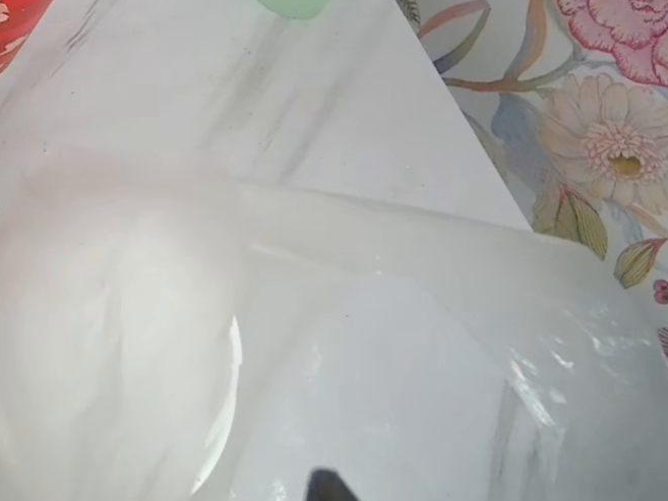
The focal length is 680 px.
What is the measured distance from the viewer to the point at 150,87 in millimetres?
457

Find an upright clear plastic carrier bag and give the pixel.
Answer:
[472,375]

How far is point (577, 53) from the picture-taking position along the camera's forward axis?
682 mm

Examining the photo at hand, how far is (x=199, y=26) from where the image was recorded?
504 mm

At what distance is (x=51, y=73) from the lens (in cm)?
40.6

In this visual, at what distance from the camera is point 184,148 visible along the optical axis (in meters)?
0.462

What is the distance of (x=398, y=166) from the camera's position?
1.971 ft

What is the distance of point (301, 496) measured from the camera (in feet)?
0.953

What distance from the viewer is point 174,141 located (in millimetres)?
458
